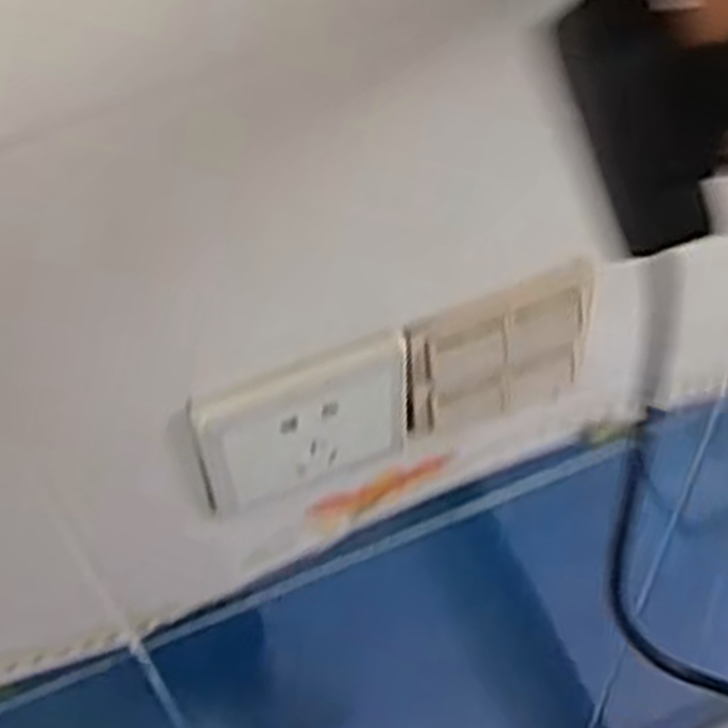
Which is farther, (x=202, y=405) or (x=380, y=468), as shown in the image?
(x=380, y=468)

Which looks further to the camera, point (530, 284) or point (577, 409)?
point (577, 409)

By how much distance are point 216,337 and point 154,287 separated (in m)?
0.03

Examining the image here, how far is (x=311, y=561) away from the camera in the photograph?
54.7 centimetres

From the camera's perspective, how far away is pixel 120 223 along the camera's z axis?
349 millimetres

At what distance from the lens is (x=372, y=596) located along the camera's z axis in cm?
141.9

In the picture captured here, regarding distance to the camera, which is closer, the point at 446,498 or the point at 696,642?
the point at 446,498

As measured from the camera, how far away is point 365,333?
42.1cm

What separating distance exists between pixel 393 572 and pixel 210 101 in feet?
3.76

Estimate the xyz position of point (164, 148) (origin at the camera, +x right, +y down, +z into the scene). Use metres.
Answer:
(-0.060, -0.065, 0.334)

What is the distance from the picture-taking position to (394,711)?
1414mm

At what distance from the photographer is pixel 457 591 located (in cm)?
140.7

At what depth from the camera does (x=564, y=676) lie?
138.5cm

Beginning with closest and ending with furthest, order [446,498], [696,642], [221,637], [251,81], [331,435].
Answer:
1. [251,81]
2. [331,435]
3. [446,498]
4. [696,642]
5. [221,637]

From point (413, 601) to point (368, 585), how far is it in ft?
0.19

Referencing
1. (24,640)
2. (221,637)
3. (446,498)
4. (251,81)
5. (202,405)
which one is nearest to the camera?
(251,81)

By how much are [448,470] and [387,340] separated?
134mm

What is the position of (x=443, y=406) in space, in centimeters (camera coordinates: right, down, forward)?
(3.3, 1.7, 47.4)

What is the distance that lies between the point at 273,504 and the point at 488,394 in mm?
103

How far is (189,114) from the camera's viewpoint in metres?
0.33

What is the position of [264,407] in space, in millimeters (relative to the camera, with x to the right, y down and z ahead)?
(-37, 16, 423)

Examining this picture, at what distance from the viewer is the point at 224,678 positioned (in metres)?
1.41

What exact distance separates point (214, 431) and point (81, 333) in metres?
0.07
